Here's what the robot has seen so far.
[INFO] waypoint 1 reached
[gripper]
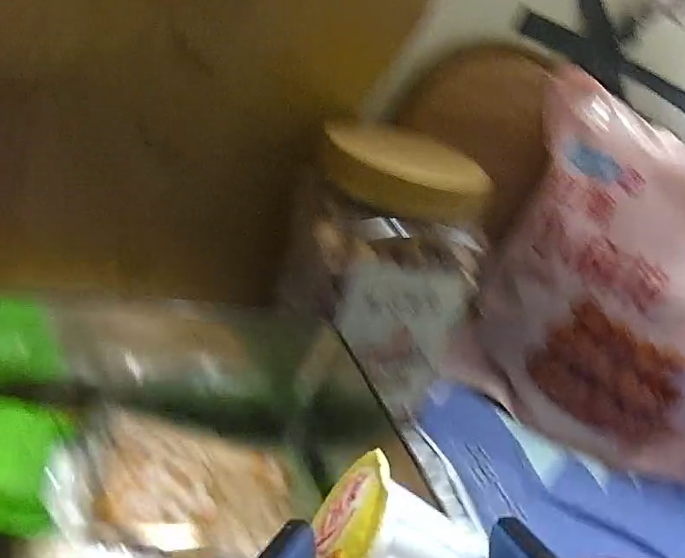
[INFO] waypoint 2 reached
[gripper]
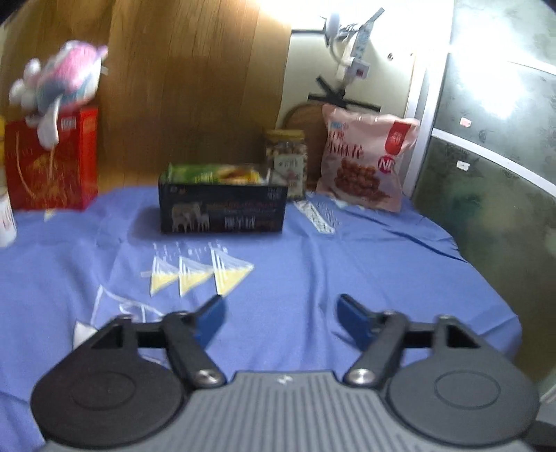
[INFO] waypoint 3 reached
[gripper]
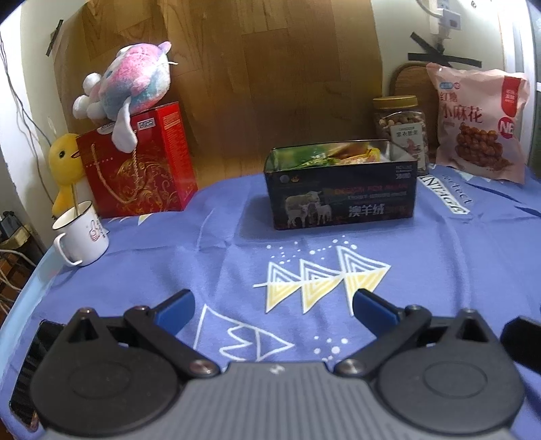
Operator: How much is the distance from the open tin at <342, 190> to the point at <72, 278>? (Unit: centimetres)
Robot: about 43.6 centimeters
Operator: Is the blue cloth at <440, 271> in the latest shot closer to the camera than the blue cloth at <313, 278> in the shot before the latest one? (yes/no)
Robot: yes
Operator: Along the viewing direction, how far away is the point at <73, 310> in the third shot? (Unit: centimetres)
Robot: about 25.0 centimeters
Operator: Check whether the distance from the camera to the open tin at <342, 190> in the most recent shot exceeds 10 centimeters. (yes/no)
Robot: yes
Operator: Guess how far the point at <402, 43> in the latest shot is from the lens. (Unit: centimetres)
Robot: about 36.2 centimeters
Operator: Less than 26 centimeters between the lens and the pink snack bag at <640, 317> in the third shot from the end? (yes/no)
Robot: no
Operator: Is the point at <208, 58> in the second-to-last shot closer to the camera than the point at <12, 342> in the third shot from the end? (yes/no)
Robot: no
